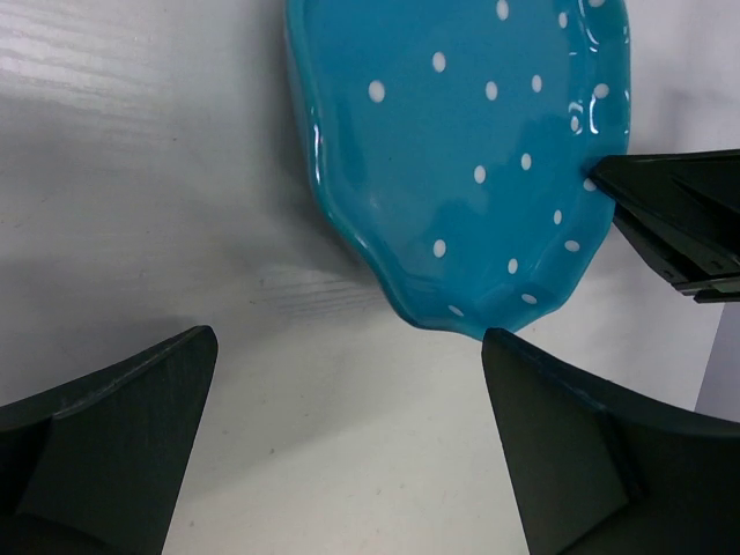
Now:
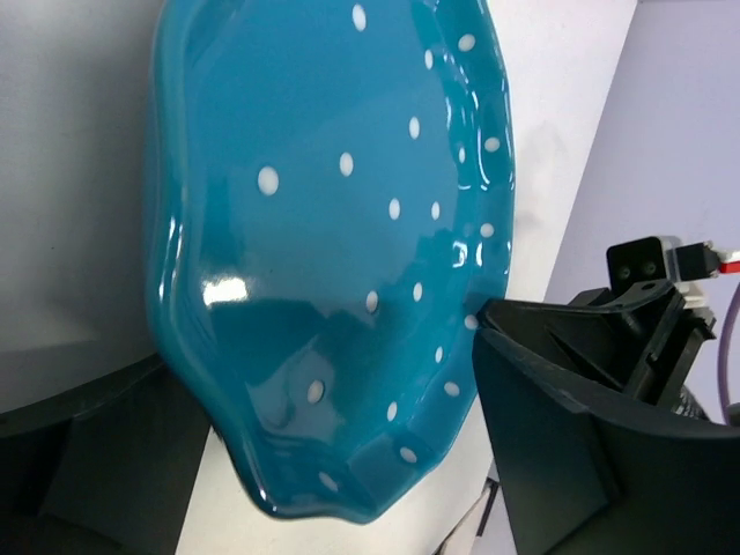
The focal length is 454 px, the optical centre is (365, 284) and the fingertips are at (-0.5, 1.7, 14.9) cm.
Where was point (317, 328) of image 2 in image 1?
[433, 200]
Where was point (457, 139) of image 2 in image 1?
[561, 6]
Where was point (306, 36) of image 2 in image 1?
out of view
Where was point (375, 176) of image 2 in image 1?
[468, 65]
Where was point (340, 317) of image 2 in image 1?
[452, 189]
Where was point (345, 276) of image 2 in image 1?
[451, 155]
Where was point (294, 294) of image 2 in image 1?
[411, 174]
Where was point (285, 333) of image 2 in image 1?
[408, 204]
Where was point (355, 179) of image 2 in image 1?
[449, 73]
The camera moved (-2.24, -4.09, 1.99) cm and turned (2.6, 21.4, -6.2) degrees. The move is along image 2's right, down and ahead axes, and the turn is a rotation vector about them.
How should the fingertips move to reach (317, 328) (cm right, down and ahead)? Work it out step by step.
Same point in image 1: (433, 200)
Lens distortion: small
Without the rotation = (433, 200) rotated by (-2.6, -21.4, 6.2) degrees = (269, 219)
Parallax in y = 219 - 328 = -109 px
Pixels from centre = 219 - 284 = -65 px
Depth = (focal length · move down - pixels from centre · move ahead) / parallax = (454 · (-4.09) - (-65) · 1.99) / (-109) = (-1856.86 - (-129.35)) / (-109) = -1727.51 / (-109) = 15.8 cm
Right of the camera = (x - centre x) · depth / focal length = (317 - 365) · 15.8 / 454 = -1.7 cm
Down from the camera = (y - centre y) · depth / focal length = (328 - 284) · 15.8 / 454 = 1.5 cm
Offset = (right, down, depth) - fingertips = (-1.7, 1.5, 15.8) - (-0.5, 1.7, 14.9) = (-1.2, -0.2, 0.9) cm
Between the fingers? maybe
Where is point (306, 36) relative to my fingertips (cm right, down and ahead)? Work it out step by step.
Same point in image 1: out of view, so can't triangulate
Estimated depth ≈ 13.5 cm
Right of the camera = (x - centre x) · depth / focal length = (306 - 365) · 13.5 / 454 = -1.8 cm
Down from the camera = (y - centre y) · depth / focal length = (36 - 284) · 13.5 / 454 = -7.4 cm
Offset = (right, down, depth) - fingertips = (-1.8, -7.4, 13.5) - (-0.5, 1.7, 14.9) = (-1.3, -9.1, -1.4) cm
Between the fingers? no
